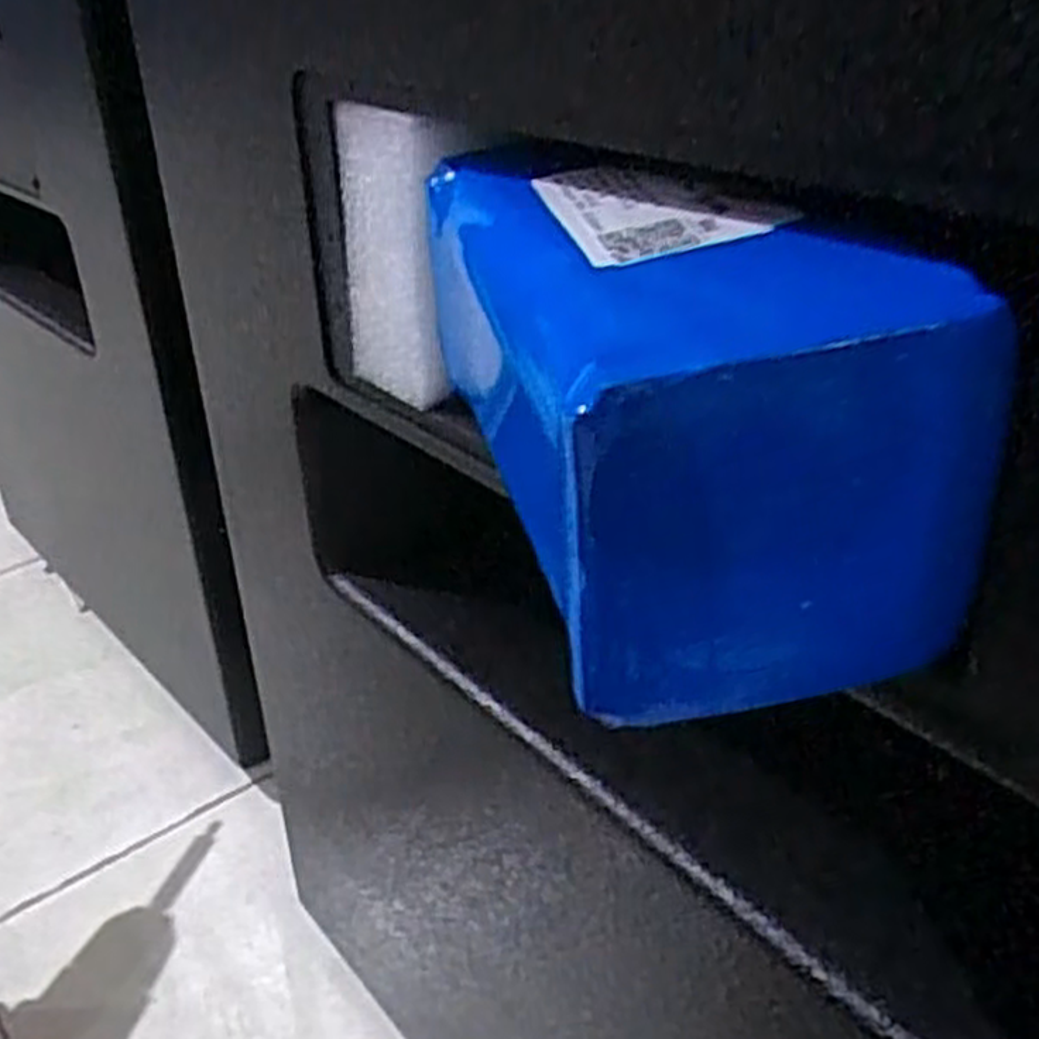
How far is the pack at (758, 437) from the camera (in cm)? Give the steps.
Edge pixels: (445, 370), (1016, 370)
Real size ≈ 12.0 cm
Size in the image = 1016 - 445 = 571 px
Focal length ≈ 1070 px
Depth = focal length * real size / size in the image = 1070 * 12.0 / 571 = 22.5 cm
